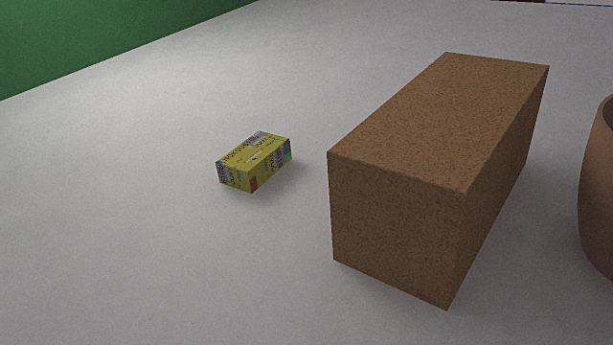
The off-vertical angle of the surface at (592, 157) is 2°.
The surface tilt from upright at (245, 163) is 90°.
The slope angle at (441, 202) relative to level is 90°.
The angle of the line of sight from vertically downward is 56°.
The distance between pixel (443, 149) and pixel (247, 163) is 234 mm.
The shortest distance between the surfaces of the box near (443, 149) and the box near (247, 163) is 132 mm.
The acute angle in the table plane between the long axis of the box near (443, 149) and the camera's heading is 39°.
